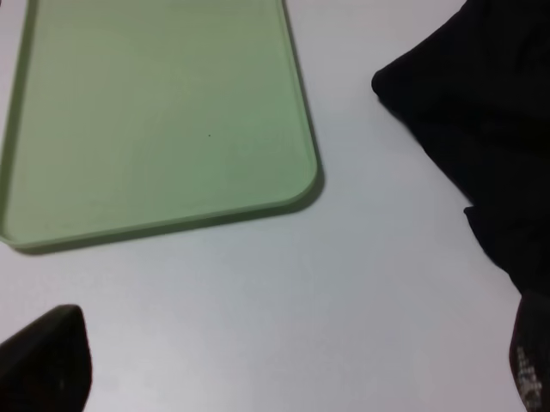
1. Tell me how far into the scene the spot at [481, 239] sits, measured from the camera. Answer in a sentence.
The photo places the spot at [481, 239] at a depth of 37cm.
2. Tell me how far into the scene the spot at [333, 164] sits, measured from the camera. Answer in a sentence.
The photo places the spot at [333, 164] at a depth of 41cm.
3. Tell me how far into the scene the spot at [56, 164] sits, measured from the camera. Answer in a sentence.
The photo places the spot at [56, 164] at a depth of 43cm.
